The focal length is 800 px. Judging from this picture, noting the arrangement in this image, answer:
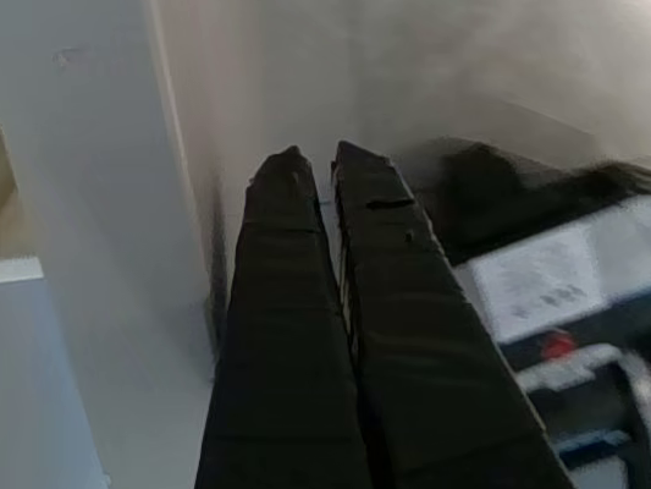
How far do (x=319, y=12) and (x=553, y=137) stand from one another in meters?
0.319

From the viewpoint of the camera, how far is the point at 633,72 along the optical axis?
0.924 m

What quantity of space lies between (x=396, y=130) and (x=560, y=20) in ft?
0.704

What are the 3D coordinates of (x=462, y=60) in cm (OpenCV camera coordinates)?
(15.1, -20.6, 89.6)

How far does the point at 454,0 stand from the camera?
2.830 feet

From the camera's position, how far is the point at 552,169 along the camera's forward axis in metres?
0.962

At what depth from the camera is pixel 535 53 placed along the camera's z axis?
90.1 cm

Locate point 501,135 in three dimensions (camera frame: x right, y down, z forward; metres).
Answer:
(0.203, -0.129, 0.945)

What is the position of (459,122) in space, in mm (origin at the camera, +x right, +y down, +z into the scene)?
(153, -142, 933)

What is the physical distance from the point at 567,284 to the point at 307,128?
13.41 inches

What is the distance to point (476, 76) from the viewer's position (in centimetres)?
90.8

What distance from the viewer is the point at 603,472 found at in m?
0.839

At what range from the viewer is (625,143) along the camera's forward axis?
38.01 inches

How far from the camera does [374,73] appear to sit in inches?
35.13

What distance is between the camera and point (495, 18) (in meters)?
0.877
